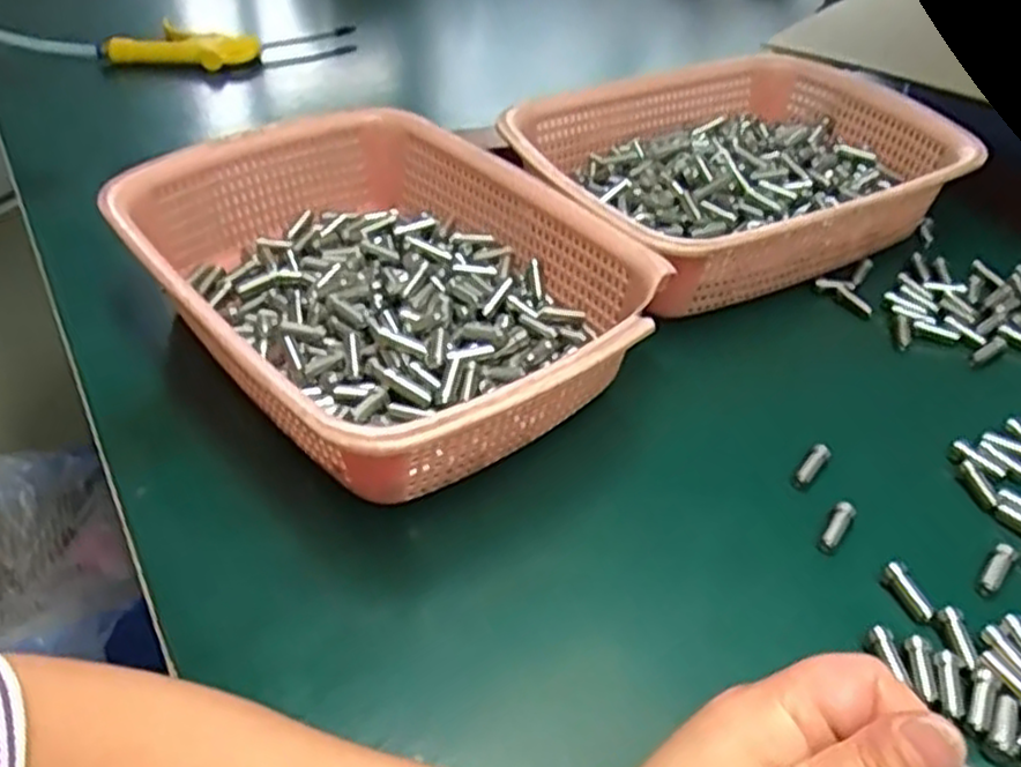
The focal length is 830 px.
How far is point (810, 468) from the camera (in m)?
0.416
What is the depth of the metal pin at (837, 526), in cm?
39.5
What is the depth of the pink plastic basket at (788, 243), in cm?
58.8
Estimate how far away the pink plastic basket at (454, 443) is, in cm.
47.0
